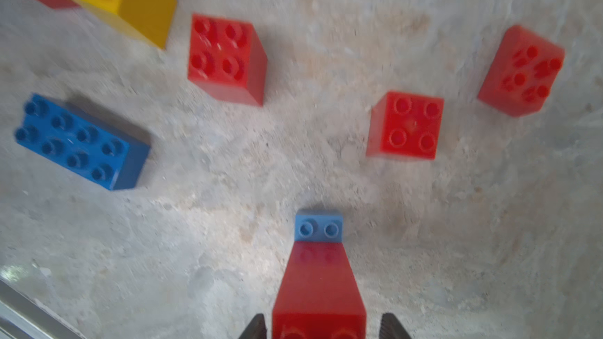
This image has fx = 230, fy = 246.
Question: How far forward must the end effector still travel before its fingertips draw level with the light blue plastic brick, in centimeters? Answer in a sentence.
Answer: Only counting the approach direction, the light blue plastic brick is forward of the fingertip plane by 6.2cm.

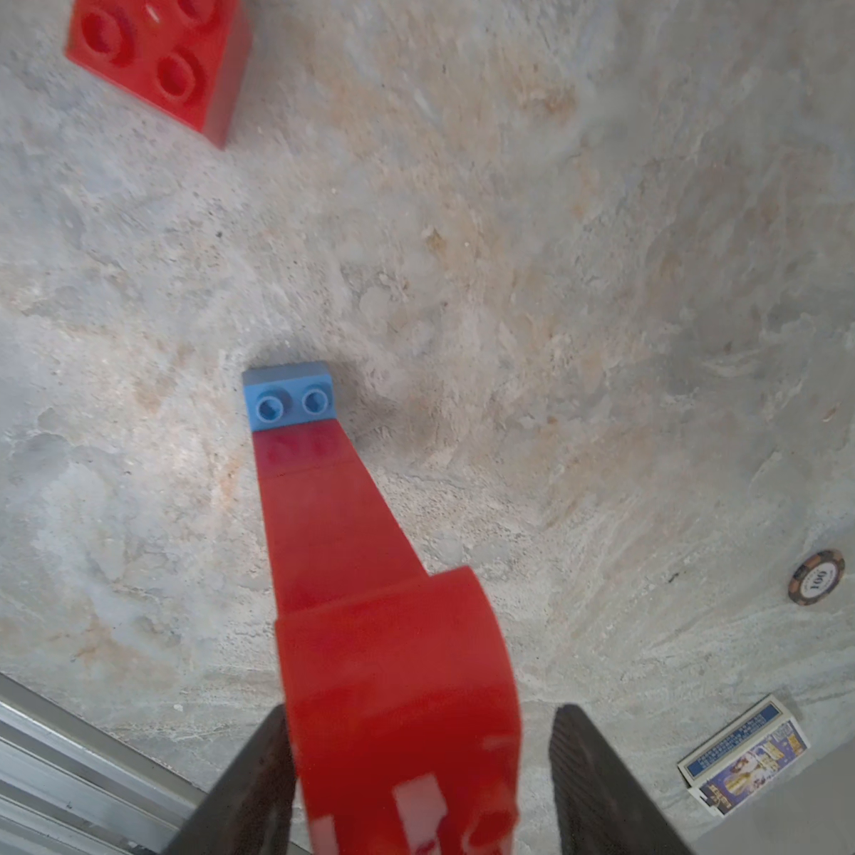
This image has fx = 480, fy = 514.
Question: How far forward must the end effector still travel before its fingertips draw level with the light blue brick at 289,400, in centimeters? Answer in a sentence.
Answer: Only counting the approach direction, the light blue brick at 289,400 is forward of the fingertip plane by 10.1cm.

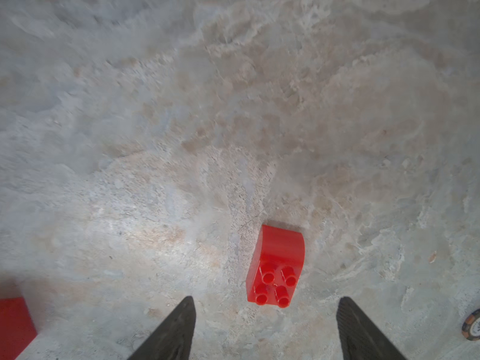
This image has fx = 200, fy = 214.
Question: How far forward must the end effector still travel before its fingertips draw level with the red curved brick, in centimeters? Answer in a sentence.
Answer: Only counting the approach direction, the red curved brick is forward of the fingertip plane by 3.9cm.

